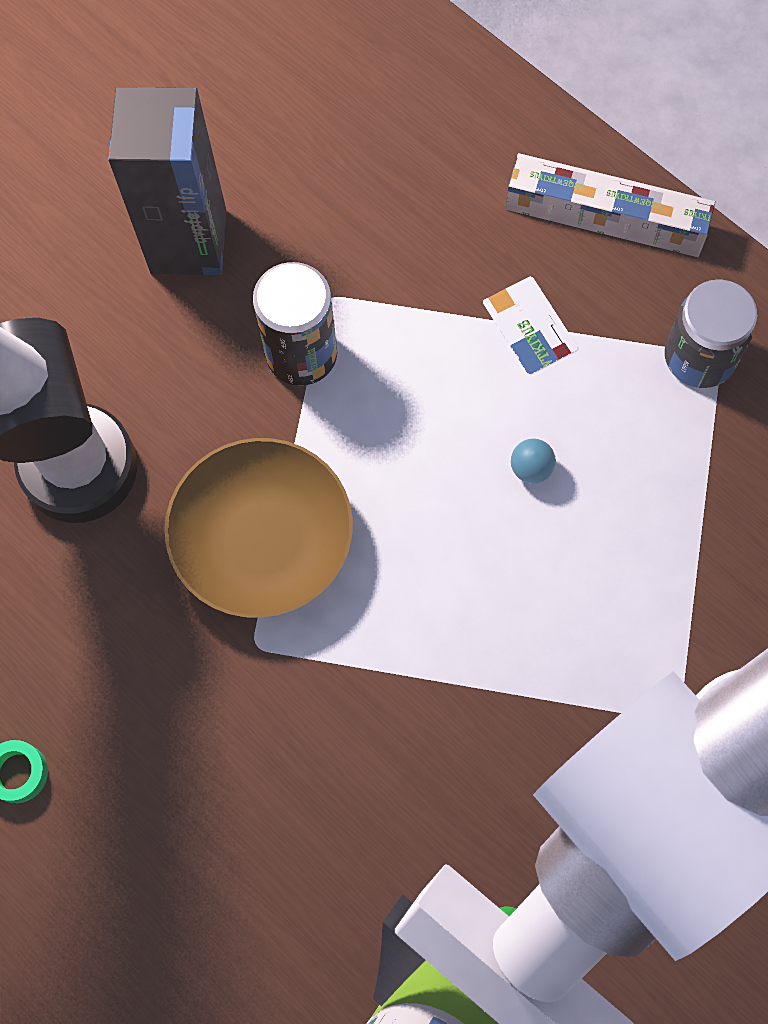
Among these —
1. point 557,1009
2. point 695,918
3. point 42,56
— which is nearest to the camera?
point 695,918

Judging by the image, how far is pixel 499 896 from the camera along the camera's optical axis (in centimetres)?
117.2

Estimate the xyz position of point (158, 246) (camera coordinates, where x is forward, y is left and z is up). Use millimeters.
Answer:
(1301, 205, 241)

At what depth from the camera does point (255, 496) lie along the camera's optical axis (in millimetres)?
1278

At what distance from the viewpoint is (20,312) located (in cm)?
134.3

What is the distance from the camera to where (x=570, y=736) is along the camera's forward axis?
1212mm

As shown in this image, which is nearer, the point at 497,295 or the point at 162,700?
the point at 162,700

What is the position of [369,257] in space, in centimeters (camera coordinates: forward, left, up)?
(135.5, 1.4, 24.1)

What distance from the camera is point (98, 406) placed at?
4.307ft

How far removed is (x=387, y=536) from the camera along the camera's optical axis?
1269 mm

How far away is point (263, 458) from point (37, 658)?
26.2cm

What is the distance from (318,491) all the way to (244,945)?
388 millimetres

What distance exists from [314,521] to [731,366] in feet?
1.291

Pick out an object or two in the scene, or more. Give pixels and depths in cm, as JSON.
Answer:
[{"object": "bowl", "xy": [258, 527], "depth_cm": 126.9}, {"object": "box", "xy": [168, 179], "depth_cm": 119.0}]

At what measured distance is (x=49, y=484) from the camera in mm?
1253

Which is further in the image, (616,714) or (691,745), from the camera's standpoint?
(616,714)

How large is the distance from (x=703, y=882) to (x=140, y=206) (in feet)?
2.613

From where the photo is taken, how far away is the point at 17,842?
1.193 m
